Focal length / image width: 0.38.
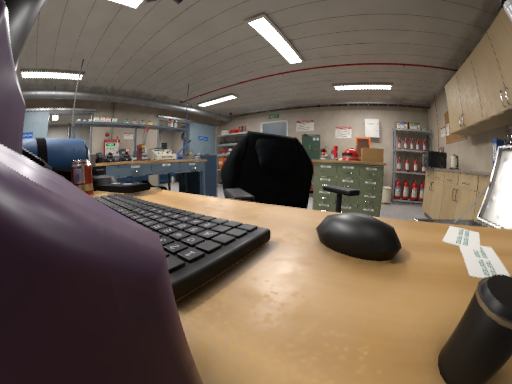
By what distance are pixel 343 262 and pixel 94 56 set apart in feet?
11.095

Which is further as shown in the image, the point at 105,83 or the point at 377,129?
the point at 377,129

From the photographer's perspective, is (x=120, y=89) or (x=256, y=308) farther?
(x=120, y=89)

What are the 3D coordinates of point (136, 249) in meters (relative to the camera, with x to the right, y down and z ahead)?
(-0.017, 0.008, 0.023)

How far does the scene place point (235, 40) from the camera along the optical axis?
1995mm

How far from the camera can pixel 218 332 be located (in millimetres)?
85

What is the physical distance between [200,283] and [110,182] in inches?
28.55

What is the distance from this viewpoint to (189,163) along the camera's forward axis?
2937mm

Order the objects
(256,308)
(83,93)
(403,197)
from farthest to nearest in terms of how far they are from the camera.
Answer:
(403,197), (83,93), (256,308)

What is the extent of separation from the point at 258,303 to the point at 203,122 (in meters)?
6.341

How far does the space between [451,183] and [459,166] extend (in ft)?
3.027

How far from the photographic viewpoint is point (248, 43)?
81.85 inches

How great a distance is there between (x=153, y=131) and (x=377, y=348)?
17.717 ft

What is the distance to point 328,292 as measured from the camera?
0.391 feet

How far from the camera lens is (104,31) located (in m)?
1.209

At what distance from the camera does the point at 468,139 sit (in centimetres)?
152.3

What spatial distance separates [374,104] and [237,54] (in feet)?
10.934

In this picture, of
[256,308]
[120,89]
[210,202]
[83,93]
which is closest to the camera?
[256,308]

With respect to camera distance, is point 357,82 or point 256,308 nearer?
point 256,308

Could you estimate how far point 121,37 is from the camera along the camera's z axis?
144.5cm

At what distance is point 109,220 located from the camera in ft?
0.076

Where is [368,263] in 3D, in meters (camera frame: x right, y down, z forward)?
(0.104, 0.066, 0.152)

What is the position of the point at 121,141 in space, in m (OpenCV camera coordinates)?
(-3.131, -1.176, 3.720)
